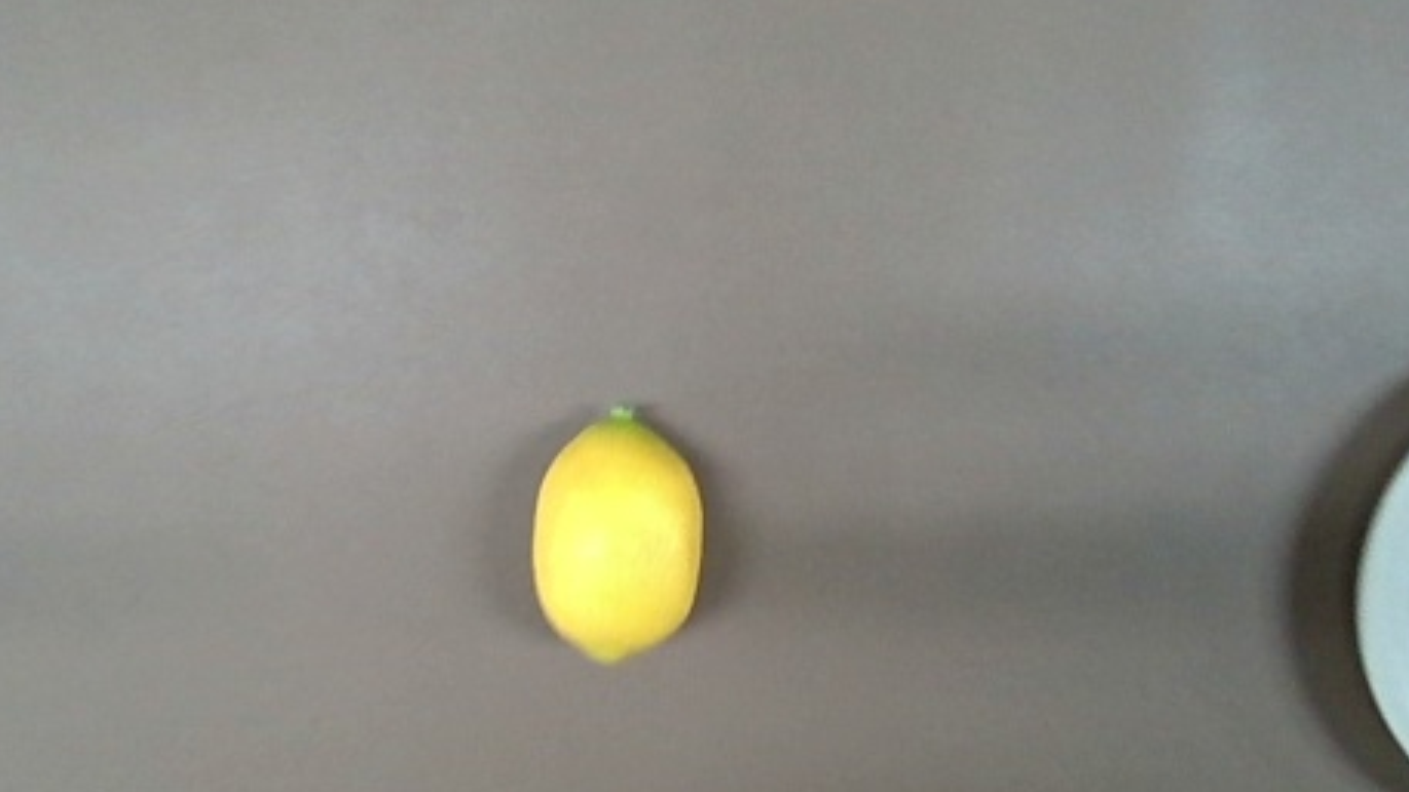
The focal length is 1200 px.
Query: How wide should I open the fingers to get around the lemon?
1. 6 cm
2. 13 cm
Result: 1.
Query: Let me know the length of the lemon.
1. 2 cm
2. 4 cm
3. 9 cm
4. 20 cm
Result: 3.
